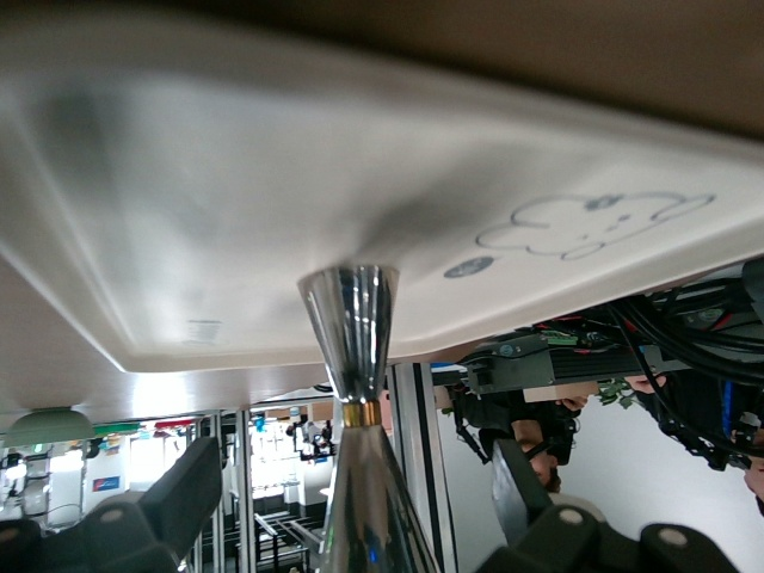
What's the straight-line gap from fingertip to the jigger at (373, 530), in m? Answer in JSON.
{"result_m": 0.025}
